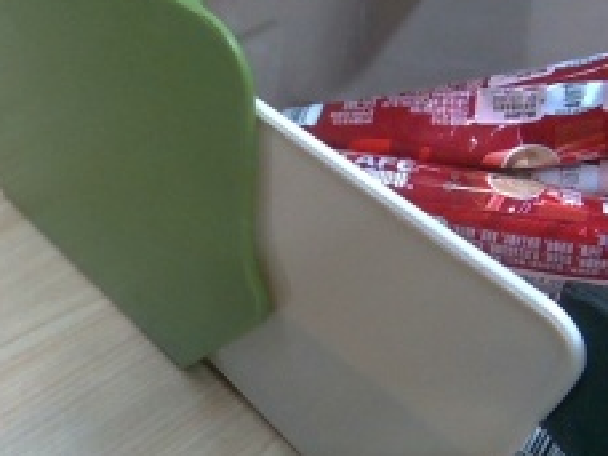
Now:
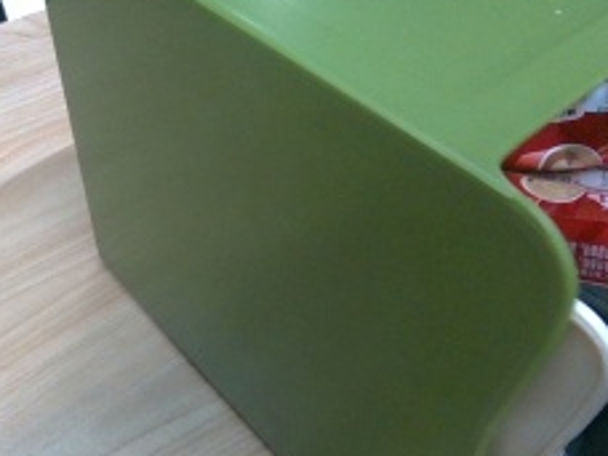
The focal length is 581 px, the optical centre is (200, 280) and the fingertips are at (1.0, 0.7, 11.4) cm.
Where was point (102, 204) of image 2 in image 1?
[1, 148]
